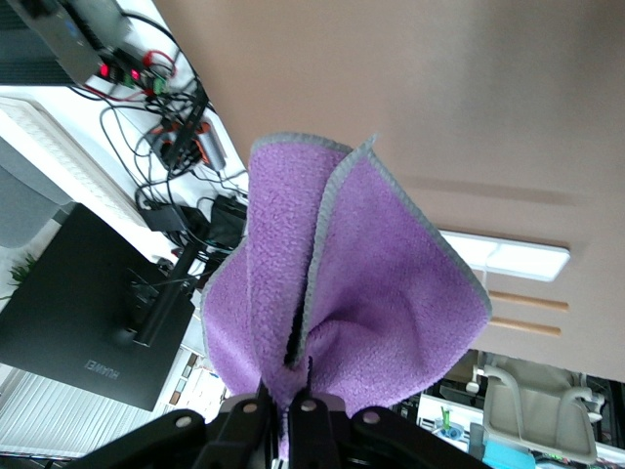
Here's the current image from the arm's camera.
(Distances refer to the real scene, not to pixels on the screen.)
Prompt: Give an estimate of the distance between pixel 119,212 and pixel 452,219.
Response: 872 mm

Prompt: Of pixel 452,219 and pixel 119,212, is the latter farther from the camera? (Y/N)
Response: Y

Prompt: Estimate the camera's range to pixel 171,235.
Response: 1016 mm

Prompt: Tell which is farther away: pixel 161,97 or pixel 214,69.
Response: pixel 161,97

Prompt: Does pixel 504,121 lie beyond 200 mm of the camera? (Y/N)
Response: Y

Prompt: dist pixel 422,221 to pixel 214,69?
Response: 467 mm

